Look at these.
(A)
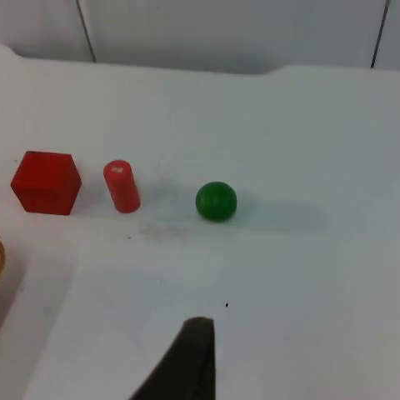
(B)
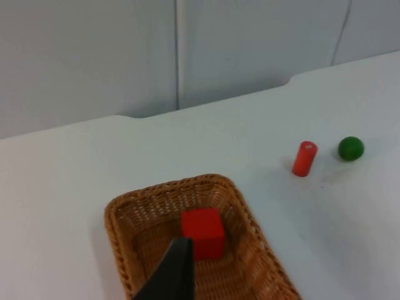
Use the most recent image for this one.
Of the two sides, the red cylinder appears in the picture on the right.
